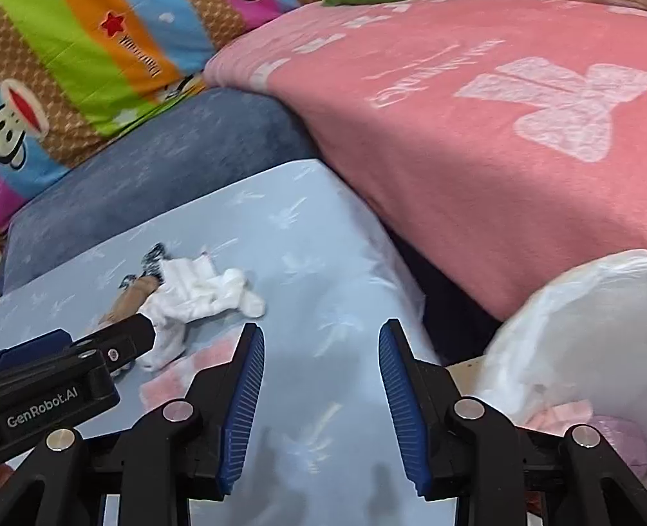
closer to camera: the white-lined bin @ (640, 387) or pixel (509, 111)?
white-lined bin @ (640, 387)
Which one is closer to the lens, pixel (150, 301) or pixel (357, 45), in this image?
pixel (150, 301)
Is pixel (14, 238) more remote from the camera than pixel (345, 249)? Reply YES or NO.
YES
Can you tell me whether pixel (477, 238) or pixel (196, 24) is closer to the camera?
pixel (477, 238)
